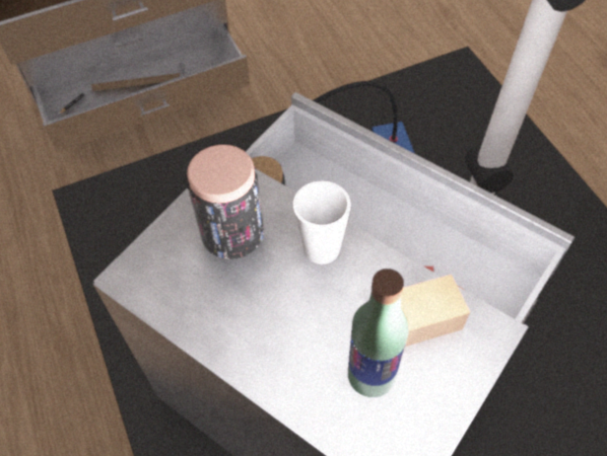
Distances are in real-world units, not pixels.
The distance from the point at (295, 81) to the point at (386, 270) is 2118 mm.
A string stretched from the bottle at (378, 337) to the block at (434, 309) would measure 160 mm.
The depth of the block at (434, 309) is 820 mm.
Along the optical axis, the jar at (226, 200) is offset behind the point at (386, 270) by 168 mm.
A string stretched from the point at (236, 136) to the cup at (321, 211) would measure 766 mm.
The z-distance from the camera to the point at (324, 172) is 1132 mm.
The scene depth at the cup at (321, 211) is 900 mm.
